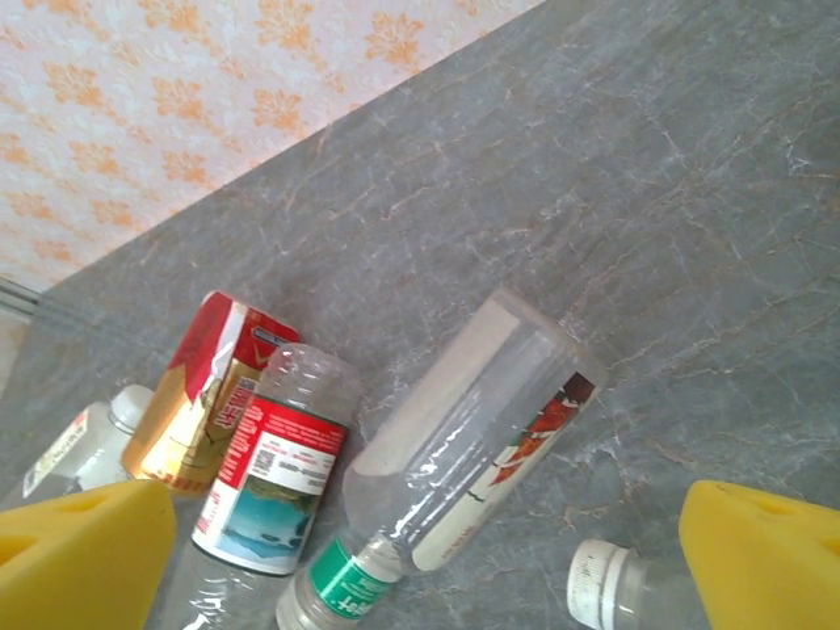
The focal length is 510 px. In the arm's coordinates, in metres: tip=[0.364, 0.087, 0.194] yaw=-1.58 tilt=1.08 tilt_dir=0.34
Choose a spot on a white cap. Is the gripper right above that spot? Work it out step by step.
White cap: pixel (599, 561)
Going straight down, the gripper lands at: (621, 557)
Offset right in the picture ≈ -0.008 m
Offset up in the picture ≈ -0.001 m
Picture right, in the arm's axes = (cos(yaw), sin(yaw)) = (cos(-1.58), sin(-1.58)) = (-0.009, -1.000)
Picture up, in the arm's axes = (-sin(yaw), cos(yaw)) = (1.000, -0.009)
Move = offset right × picture right + offset up × picture up = -0.008 × (-0.009, -1.000) + (-0.001) × (1.000, -0.009) = (-0.001, 0.008) m
Goal = tip + move = (0.364, 0.087) + (-0.001, 0.008) = (0.363, 0.095) m
Length of the move = √((-0.001)² + 0.008²) = 0.008 m
Lined up (within 0.02 m)? 0.008 < 0.02, so yes
